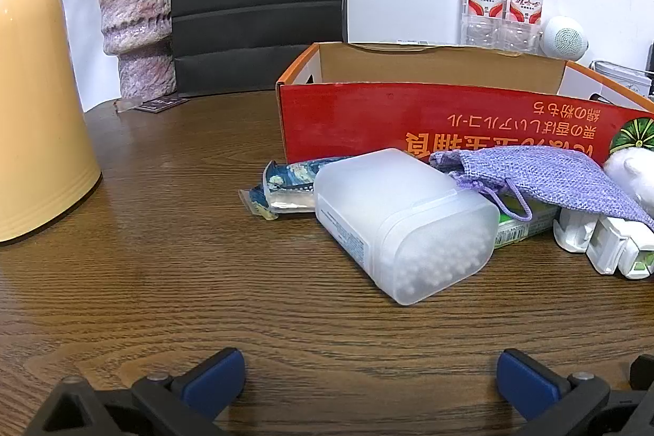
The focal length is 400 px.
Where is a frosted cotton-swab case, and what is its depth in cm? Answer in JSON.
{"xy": [408, 224], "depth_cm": 16.6}
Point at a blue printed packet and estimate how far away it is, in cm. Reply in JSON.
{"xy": [286, 187], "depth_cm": 23.4}
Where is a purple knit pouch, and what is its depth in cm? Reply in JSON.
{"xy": [540, 182], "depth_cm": 19.6}
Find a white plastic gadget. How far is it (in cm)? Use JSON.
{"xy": [609, 240], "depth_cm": 19.3}
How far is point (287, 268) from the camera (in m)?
0.207
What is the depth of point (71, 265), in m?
0.206
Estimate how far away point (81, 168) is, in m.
0.266
